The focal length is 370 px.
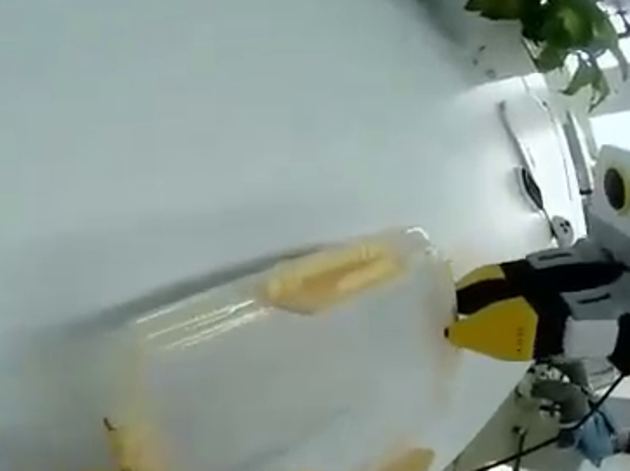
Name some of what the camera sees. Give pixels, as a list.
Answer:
- clear container (272, 397)

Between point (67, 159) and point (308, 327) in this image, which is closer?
point (67, 159)

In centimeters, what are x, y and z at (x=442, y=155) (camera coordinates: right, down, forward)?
(13.8, -8.7, 36.8)

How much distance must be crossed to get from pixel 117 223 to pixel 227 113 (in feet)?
0.30

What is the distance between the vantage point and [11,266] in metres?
0.12

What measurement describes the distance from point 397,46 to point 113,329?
384mm

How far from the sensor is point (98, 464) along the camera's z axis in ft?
0.40

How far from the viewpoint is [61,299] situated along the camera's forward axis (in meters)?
0.13

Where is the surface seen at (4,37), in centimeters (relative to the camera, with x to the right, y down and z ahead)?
(-14.8, -12.0, 12.3)

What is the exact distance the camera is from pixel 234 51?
0.707ft

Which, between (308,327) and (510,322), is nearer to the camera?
(510,322)

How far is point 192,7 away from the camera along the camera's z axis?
20.2cm

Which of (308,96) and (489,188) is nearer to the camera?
(308,96)

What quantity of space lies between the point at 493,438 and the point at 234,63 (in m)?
2.73

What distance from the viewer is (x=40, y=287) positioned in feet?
0.41

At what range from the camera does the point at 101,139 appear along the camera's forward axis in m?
0.15

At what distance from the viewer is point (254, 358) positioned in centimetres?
18.1

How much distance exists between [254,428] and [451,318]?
0.415ft
